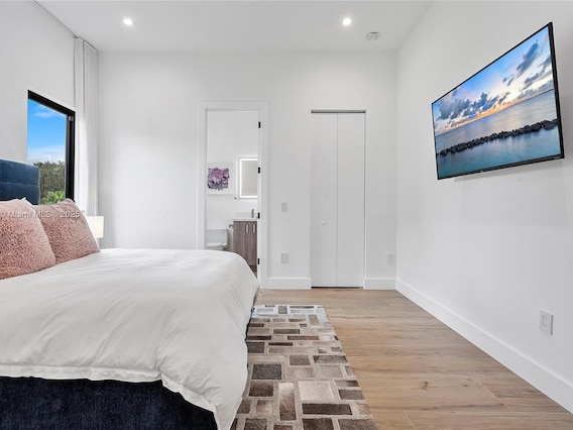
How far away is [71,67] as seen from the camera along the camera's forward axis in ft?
11.8

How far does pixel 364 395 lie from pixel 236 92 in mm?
3584

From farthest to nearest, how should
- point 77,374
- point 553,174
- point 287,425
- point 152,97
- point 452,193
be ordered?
point 152,97 > point 452,193 > point 553,174 > point 287,425 > point 77,374

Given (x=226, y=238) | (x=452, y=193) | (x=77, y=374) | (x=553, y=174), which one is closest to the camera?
(x=77, y=374)

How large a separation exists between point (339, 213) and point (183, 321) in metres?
3.19

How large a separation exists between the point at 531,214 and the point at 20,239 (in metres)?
2.98

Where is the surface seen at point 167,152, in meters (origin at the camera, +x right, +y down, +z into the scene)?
(-1.52, -0.79, 4.08)

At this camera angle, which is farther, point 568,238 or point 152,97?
point 152,97

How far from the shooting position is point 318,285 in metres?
4.24

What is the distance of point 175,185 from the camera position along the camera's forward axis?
4096 millimetres

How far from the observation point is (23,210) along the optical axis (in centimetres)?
196

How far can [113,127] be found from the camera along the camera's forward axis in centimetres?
404

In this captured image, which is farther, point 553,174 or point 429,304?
point 429,304

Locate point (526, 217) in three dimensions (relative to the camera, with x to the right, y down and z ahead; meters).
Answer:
(1.46, 0.02, 2.04)

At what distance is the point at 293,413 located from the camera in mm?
1602

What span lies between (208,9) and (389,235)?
3.27m

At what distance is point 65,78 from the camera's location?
11.5ft

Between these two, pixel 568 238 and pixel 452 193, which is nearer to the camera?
pixel 568 238

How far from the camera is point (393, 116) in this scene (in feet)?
13.7

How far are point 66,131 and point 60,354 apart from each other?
3.35m

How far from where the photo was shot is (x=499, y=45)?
2.30 m

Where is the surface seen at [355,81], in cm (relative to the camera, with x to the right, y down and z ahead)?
(87, -169, 414)

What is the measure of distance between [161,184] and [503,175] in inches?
141
